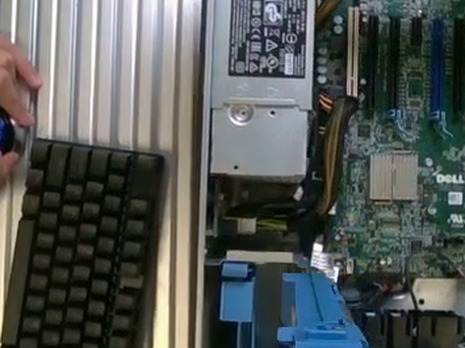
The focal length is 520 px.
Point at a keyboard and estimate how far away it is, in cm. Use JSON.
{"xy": [84, 254], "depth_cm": 45.8}
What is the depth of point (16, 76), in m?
0.49
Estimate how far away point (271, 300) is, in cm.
35.8
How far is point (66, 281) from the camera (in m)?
0.46
